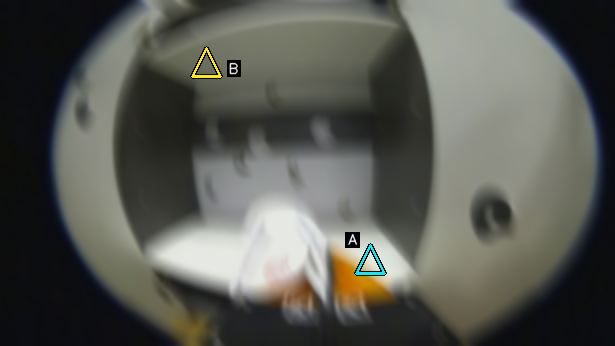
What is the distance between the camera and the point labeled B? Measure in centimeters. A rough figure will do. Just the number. 29
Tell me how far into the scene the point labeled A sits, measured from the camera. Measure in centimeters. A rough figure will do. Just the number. 28
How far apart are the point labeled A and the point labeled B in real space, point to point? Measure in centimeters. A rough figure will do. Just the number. 57
